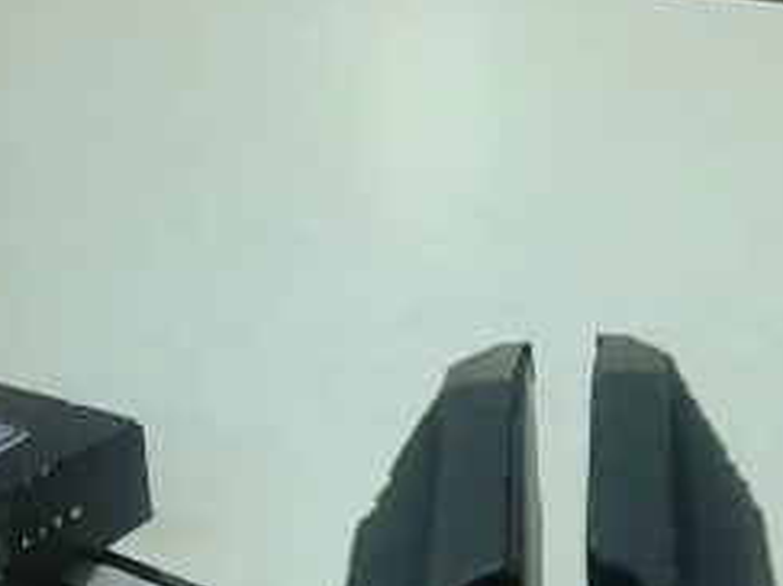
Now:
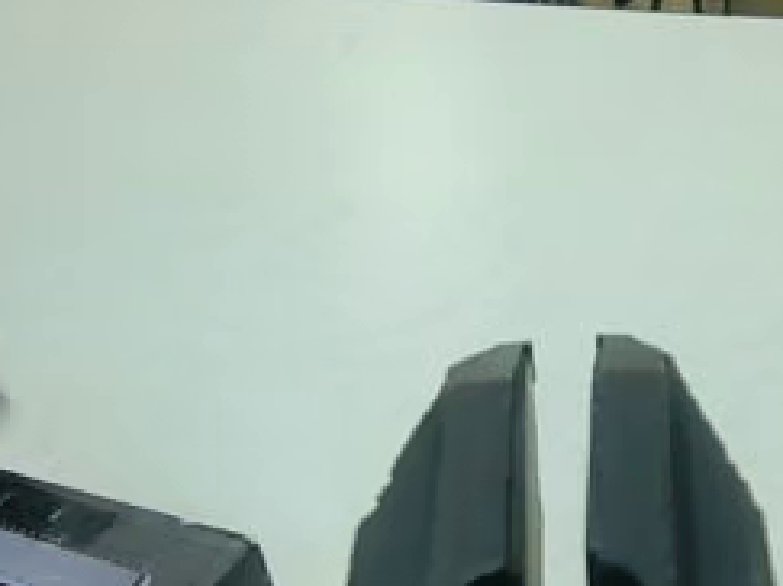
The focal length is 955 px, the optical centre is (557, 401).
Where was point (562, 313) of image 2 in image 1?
[563, 313]
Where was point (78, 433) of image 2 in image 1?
hidden
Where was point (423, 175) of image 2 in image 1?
[429, 155]
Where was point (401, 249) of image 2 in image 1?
[401, 236]
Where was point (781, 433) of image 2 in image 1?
[773, 459]
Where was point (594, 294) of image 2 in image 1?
[594, 296]
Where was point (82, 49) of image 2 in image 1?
out of view
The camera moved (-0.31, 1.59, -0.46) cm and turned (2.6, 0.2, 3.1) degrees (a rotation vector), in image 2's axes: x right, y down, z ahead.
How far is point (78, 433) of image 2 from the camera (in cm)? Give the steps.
Same point in image 1: hidden, so can't triangulate
Depth by eye ≈ 28.6 cm
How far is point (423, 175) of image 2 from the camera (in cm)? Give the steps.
Same point in image 1: (429, 155)
Lens distortion: small
With the camera's turn undone = (429, 155) rotated by (-2.6, -0.2, -3.1) degrees = (415, 208)
Shift in y = 208 − 175 = 33 px
Pixels from centre = 208 − 401 = -193 px
Depth = (focal length × move down − pixels from centre × move ahead) ÷ shift = (955 × 1.59 − (-193) × (-0.46)) ÷ 33 = (1518.45 − 88.78) ÷ 33 = 1429.67 ÷ 33 = 43.3 cm
